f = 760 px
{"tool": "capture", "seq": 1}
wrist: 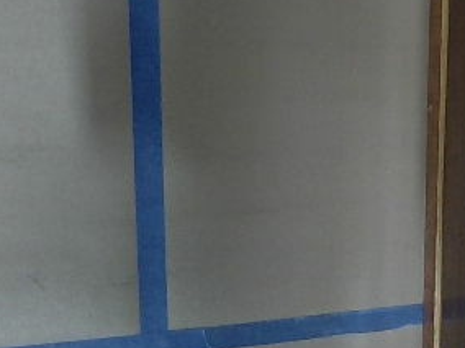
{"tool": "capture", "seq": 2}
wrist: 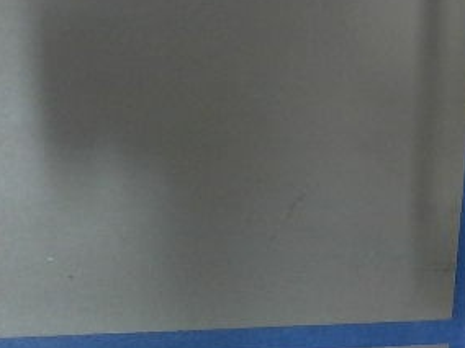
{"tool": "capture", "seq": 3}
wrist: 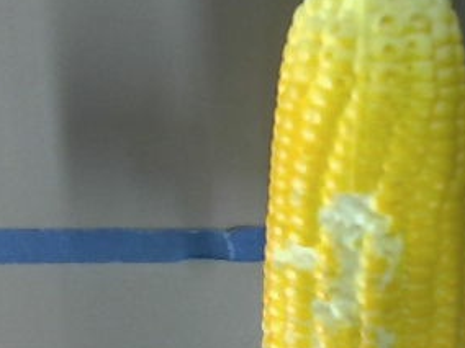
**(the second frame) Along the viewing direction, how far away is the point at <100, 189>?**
Estimated at 263 mm.

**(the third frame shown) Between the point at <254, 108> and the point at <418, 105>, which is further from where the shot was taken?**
I'd go with the point at <254, 108>.

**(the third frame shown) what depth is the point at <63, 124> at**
It's about 204 mm away.

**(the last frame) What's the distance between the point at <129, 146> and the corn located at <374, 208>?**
The distance is about 79 mm.

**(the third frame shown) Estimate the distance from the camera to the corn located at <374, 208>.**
Close to 148 mm.

